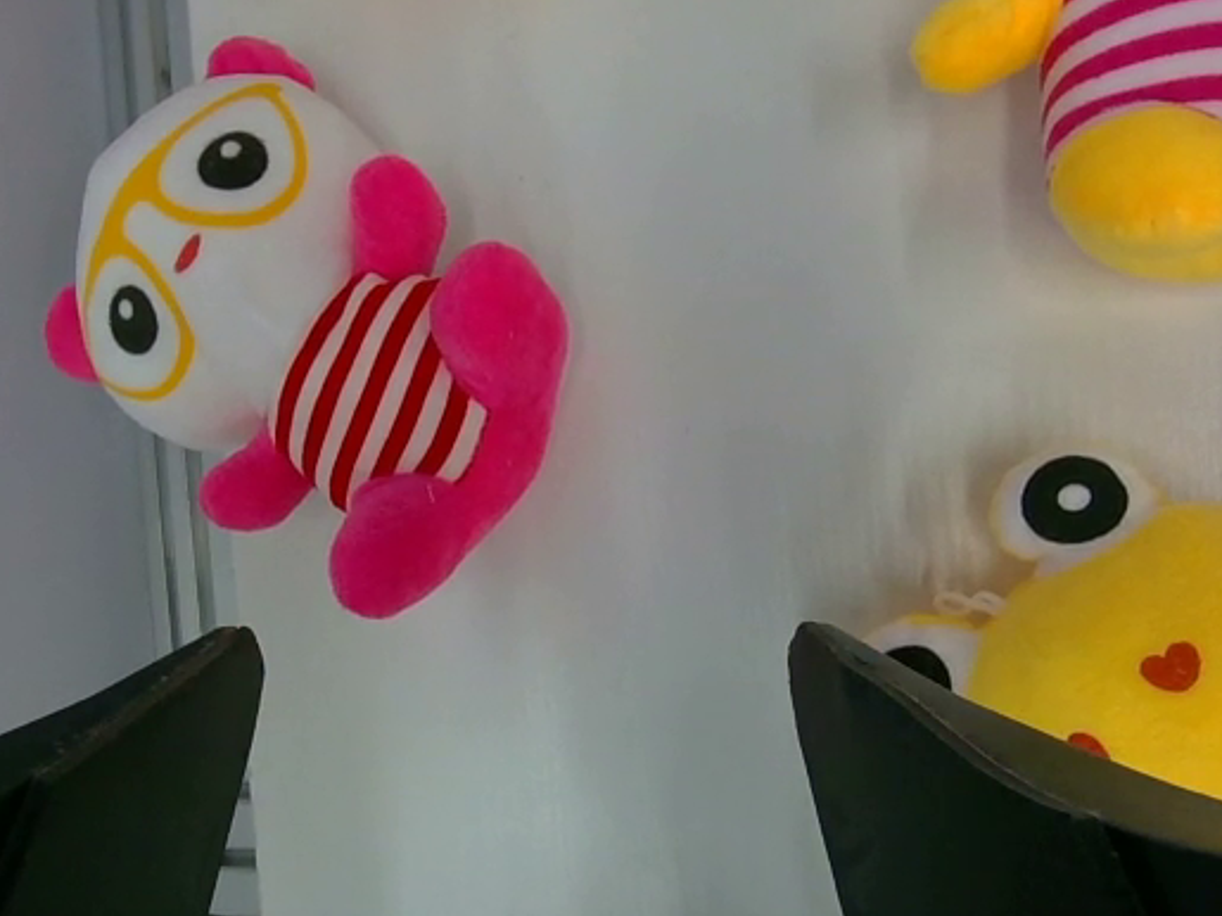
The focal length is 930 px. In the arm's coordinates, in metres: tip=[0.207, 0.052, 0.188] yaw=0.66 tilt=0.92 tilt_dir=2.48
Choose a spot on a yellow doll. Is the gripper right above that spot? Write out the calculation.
Yellow doll: pixel (1149, 43)
Spot straight below the gripper: (685, 590)
Error right in the picture ≈ 0.120 m
Error up in the picture ≈ 0.133 m
Picture right, in the arm's axes = (cos(yaw), sin(yaw)) = (cos(0.66), sin(0.66)) = (0.790, 0.613)
Picture up, in the arm's axes = (-sin(yaw), cos(yaw)) = (-0.613, 0.790)
Move = error right · picture right + error up · picture up = 0.120 · (0.790, 0.613) + 0.133 · (-0.613, 0.790) = (0.013, 0.179) m
Target = tip + move = (0.207, 0.052) + (0.013, 0.179) = (0.220, 0.231) m
Distance to move = √(0.013² + 0.179²) = 0.179 m
Lined up (within 0.02 m)? 0.179 ≥ 0.02, so no
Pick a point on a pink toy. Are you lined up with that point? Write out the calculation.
Pink toy: pixel (262, 314)
Spot straight below the gripper: (685, 590)
Error right in the picture ≈ -0.114 m
Error up in the picture ≈ 0.086 m
Picture right, in the arm's axes = (cos(yaw), sin(yaw)) = (cos(0.66), sin(0.66)) = (0.790, 0.613)
Picture up, in the arm's axes = (-sin(yaw), cos(yaw)) = (-0.613, 0.790)
Move = error right · picture right + error up · picture up = -0.114 · (0.790, 0.613) + 0.086 · (-0.613, 0.790) = (-0.143, -0.002) m
Target = tip + move = (0.207, 0.052) + (-0.143, -0.002) = (0.064, 0.050) m
Distance to move = √((-0.143)² + (-0.002)²) = 0.143 m
Lined up (within 0.02 m)? 0.143 ≥ 0.02, so no
